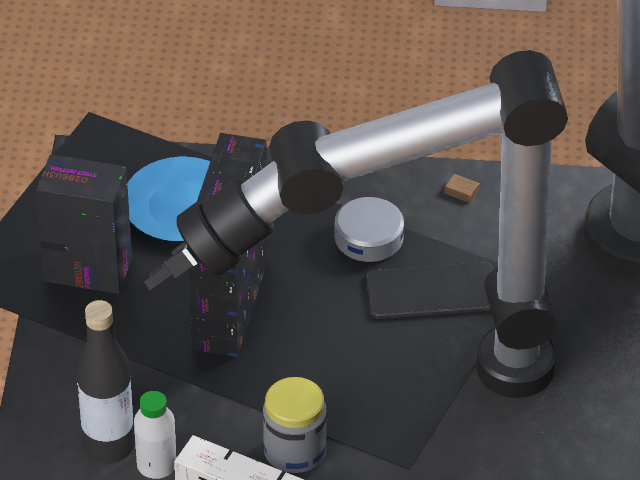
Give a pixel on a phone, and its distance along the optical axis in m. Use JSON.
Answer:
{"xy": [428, 290], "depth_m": 3.636}

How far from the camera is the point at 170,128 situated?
4.977 metres

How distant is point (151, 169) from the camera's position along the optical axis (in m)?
3.767

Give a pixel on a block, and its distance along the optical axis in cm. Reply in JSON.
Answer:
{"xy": [461, 188], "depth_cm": 374.9}

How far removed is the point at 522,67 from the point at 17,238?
0.790 metres

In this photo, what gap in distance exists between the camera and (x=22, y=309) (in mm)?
3624

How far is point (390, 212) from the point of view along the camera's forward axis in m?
3.688

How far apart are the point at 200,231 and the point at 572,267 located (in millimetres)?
589

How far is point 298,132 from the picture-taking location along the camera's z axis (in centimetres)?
329.0

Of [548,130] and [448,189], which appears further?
[448,189]

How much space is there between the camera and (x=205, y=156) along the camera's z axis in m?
3.804

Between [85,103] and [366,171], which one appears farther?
[85,103]

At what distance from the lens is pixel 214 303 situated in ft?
11.516

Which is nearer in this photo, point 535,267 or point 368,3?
point 535,267

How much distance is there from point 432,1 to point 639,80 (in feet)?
5.808

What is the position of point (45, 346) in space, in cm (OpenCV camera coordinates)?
(-32.8, 12.7, 358.5)

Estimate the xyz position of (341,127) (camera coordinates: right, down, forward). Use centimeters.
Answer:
(3.6, -18.7, 498.0)

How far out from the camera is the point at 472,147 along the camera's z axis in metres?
4.949

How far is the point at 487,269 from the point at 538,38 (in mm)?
1529
